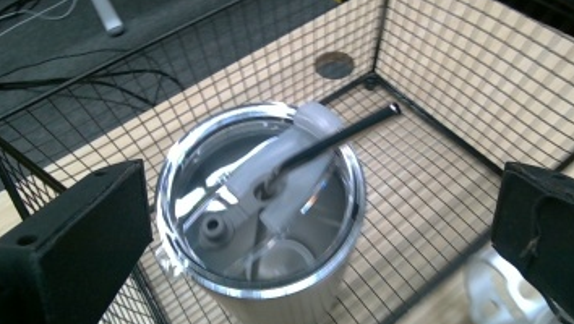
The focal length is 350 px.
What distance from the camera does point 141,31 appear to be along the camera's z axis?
1492mm

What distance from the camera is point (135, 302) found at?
286 mm

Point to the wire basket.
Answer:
[464, 81]

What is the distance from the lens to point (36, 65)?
1.420 metres

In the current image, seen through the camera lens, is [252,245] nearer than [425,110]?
Yes

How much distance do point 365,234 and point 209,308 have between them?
14.4cm

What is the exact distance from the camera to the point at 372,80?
40.2 cm

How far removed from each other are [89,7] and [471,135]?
1811 millimetres

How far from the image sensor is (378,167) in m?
0.344

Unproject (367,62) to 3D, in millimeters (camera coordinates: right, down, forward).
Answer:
(97, -121, 422)

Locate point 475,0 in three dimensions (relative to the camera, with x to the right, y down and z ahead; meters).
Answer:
(0.257, -0.219, 0.469)

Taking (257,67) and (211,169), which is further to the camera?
(257,67)

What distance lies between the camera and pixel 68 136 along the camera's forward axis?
1.152 metres

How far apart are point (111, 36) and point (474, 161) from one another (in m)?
1.574

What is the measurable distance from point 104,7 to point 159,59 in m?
0.454

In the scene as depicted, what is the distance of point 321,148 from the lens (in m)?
0.144

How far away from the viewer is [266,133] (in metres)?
0.168

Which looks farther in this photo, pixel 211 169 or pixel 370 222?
pixel 370 222
